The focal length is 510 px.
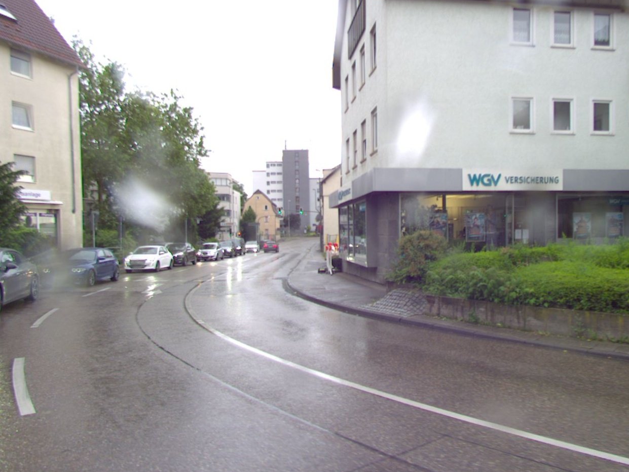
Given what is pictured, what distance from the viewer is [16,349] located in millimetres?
7909

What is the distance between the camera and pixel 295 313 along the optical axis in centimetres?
1181

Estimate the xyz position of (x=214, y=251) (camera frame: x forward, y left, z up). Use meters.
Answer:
(44.16, 8.50, -1.32)

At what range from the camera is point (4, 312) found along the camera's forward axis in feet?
40.0

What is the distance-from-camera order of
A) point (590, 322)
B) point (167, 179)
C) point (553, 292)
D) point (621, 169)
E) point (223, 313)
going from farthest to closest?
1. point (167, 179)
2. point (621, 169)
3. point (223, 313)
4. point (553, 292)
5. point (590, 322)

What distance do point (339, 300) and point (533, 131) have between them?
8.54 metres

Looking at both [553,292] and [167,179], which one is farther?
[167,179]

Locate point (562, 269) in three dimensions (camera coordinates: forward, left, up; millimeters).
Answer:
(8572, -4357, -567)

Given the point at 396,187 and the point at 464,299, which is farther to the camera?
the point at 396,187

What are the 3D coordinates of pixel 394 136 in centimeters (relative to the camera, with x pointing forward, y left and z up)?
(1563, -250, 302)

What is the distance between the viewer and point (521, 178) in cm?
1506

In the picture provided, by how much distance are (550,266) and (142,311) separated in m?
9.15

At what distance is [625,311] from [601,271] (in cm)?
77

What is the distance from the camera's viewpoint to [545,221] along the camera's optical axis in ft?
53.2

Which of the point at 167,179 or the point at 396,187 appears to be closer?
the point at 396,187

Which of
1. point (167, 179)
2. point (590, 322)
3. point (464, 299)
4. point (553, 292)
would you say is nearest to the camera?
point (590, 322)

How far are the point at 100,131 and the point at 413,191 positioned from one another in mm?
25475

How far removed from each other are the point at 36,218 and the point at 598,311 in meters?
28.4

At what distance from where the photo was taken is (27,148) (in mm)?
27754

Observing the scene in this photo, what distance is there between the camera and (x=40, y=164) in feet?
93.2

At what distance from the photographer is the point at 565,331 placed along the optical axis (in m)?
7.97

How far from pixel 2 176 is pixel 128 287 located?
6.52 m

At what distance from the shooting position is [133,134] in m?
35.8
